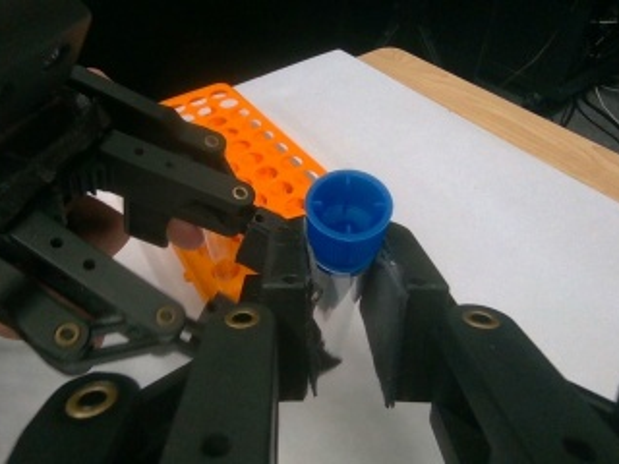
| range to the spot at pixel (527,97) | 58 inches |
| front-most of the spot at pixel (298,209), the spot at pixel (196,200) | the spot at pixel (196,200) |
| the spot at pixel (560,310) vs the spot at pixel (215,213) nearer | the spot at pixel (215,213) |
